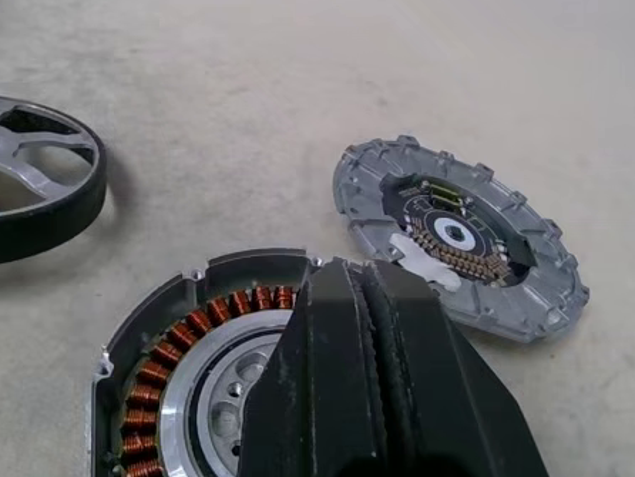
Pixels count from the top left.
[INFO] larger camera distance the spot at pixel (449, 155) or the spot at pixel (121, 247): the spot at pixel (449, 155)
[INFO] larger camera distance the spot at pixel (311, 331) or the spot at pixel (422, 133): the spot at pixel (422, 133)
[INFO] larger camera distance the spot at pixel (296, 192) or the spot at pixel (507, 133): the spot at pixel (507, 133)
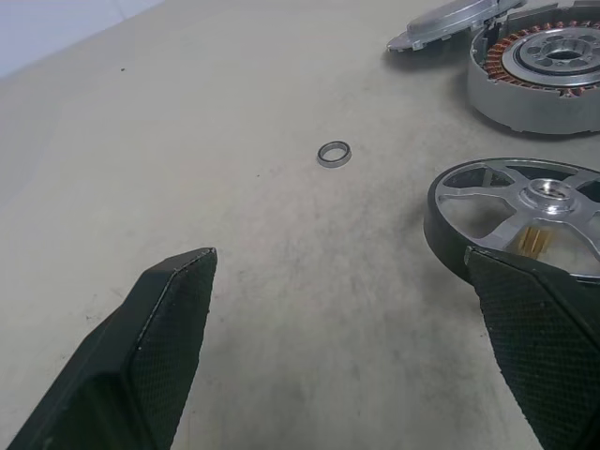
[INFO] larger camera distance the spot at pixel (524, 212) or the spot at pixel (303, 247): the spot at pixel (303, 247)
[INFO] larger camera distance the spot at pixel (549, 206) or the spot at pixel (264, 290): the spot at pixel (264, 290)
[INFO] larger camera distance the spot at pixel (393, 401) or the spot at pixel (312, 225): the spot at pixel (312, 225)
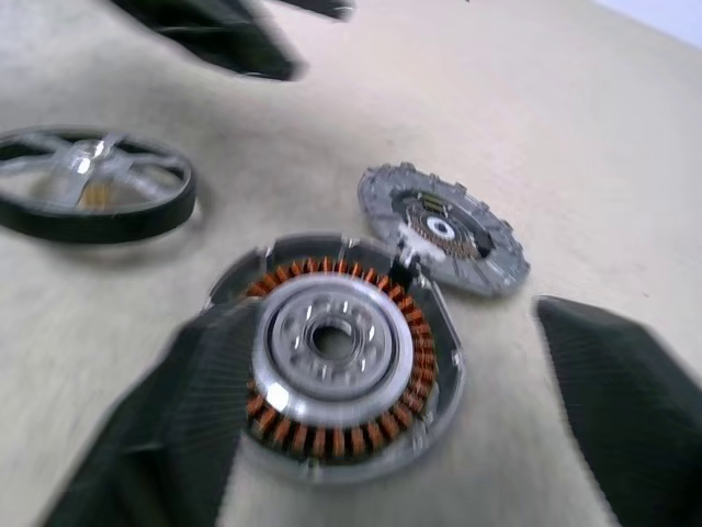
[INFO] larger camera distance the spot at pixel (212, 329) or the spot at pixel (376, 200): the spot at pixel (376, 200)
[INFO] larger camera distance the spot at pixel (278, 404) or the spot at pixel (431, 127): the spot at pixel (431, 127)
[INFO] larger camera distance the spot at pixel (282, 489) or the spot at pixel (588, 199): the spot at pixel (588, 199)
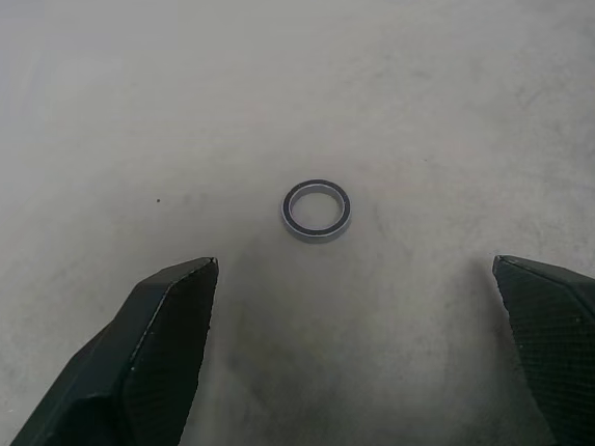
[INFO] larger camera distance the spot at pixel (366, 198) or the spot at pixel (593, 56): the spot at pixel (593, 56)
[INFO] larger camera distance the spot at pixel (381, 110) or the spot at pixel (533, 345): the spot at pixel (381, 110)
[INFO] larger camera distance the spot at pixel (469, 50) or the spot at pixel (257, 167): the spot at pixel (469, 50)
